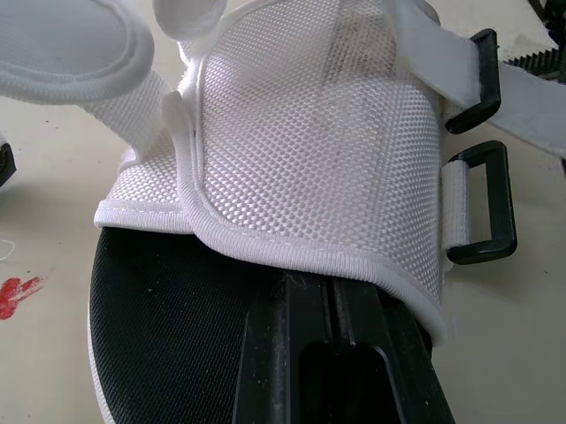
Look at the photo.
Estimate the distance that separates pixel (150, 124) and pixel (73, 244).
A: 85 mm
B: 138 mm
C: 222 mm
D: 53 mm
D

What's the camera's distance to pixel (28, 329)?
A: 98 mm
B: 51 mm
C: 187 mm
A

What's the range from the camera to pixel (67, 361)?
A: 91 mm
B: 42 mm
A

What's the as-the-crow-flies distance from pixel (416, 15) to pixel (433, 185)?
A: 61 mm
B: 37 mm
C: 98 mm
A

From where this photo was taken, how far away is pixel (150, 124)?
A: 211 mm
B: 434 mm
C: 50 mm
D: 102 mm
D

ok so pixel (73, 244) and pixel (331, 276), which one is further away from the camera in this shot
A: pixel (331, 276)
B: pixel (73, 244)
B

